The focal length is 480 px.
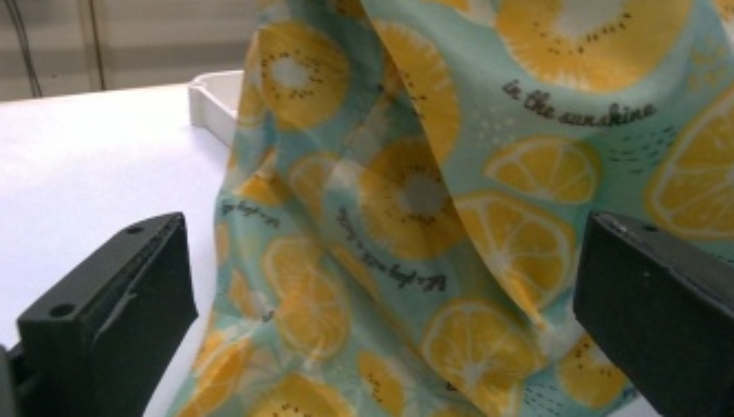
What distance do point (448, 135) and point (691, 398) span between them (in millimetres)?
83

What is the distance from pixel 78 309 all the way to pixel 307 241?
136mm

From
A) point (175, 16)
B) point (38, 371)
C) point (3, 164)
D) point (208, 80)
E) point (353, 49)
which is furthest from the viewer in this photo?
point (175, 16)

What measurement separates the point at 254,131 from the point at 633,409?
8.66 inches

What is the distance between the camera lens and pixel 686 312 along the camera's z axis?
0.231 feet

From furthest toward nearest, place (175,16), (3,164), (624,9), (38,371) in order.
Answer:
(175,16) → (3,164) → (624,9) → (38,371)

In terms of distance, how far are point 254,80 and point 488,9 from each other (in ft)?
0.375

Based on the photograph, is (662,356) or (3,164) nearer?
(662,356)

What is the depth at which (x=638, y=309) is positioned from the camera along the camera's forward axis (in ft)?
0.262

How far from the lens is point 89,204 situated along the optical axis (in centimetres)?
30.4

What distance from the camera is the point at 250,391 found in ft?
0.584

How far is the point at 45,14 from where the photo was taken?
125.8cm

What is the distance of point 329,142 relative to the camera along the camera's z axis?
18.7 centimetres

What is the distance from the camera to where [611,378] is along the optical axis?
0.195m

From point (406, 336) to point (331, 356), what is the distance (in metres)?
0.031

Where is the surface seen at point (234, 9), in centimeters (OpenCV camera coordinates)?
(-46.2, -68.9, 162.7)

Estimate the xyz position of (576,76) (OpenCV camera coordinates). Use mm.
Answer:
(52, -33, 122)

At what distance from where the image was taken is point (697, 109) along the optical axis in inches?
4.77

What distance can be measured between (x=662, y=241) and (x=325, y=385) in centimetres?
13.8

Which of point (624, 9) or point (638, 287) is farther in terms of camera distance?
point (624, 9)

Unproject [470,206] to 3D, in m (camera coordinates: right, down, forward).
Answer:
(0.030, -0.001, 0.141)

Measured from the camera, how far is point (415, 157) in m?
0.173

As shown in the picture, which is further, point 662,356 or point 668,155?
point 668,155
